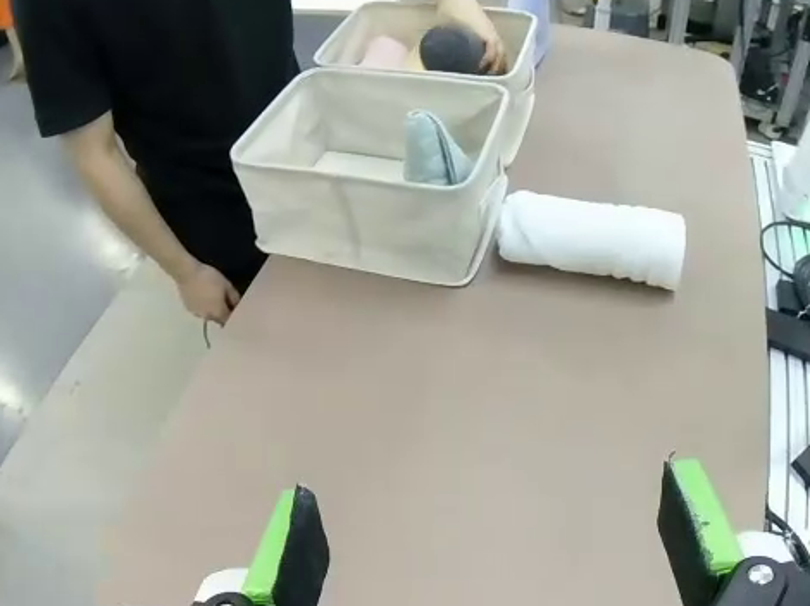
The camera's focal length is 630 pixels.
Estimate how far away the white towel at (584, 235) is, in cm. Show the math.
Physical size ~ 20.6 cm
Edges: (500, 220), (683, 253)
Size in pixels = sqrt((683 - 500)**2 + (253 - 220)**2) = 186 px
Depth = focal length * physical size / size in pixels = 630 * 20.6 / 186 = 69.8 cm
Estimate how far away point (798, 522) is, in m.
0.64
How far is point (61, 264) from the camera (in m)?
2.04
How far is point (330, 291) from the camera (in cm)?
70.5
